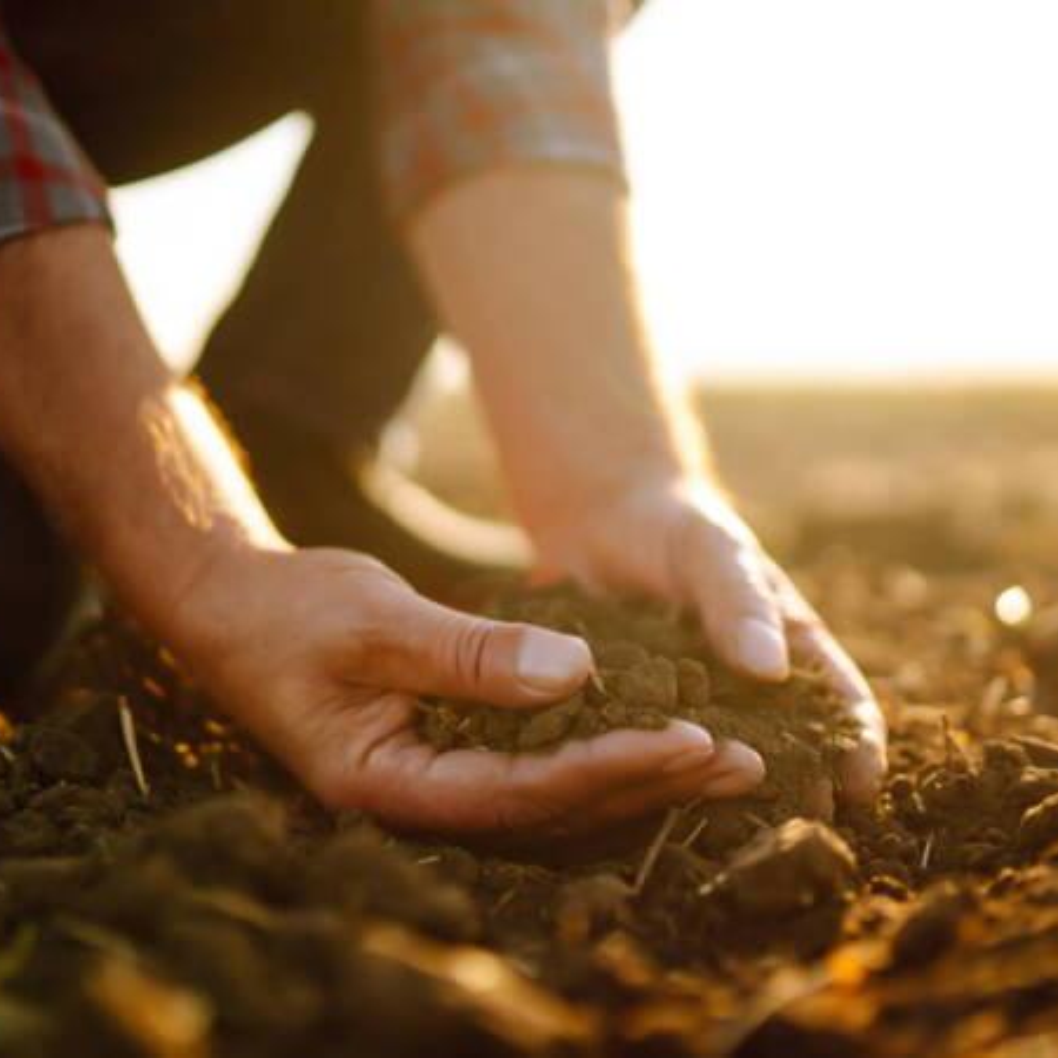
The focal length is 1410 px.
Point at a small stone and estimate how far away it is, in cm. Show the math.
Location: (788, 871)
Edges: (718, 889), (852, 852)
Size in pixels = sqrt((852 - 718)^2 + (889 - 852)^2) = 139 px
Real size: about 4.1 cm
Depth = focal length * real size / size in pixels = 1410 * 4.1 / 139 = 41.6 cm
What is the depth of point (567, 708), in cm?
47.3
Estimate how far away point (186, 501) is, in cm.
51.7
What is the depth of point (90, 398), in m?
0.52
